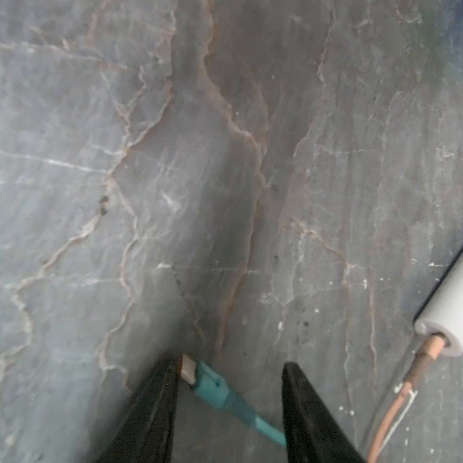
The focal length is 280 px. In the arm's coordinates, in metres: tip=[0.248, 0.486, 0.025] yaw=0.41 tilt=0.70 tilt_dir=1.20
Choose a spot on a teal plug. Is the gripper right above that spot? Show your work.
Teal plug: at (211, 388)
Where the gripper would land: (221, 361)
Gap right in the picture ~ -0.006 m
Gap up in the picture ~ -0.005 m
Picture right, in the arm's axes = (cos(yaw), sin(yaw)) = (cos(0.41), sin(0.41)) = (0.917, 0.399)
Picture up, in the arm's axes = (-sin(yaw), cos(yaw)) = (-0.399, 0.917)
Move = gap right * picture right + gap up * picture up = -0.006 * (0.917, 0.399) + (-0.005) * (-0.399, 0.917) = (-0.004, -0.007) m
Goal = tip + move = (0.248, 0.486) + (-0.004, -0.007) = (0.244, 0.479) m
Length of the move = sqrt((-0.004)**2 + (-0.007)**2) = 0.008 m
Lined up (within 0.02 m)? 0.008 < 0.02, so yes
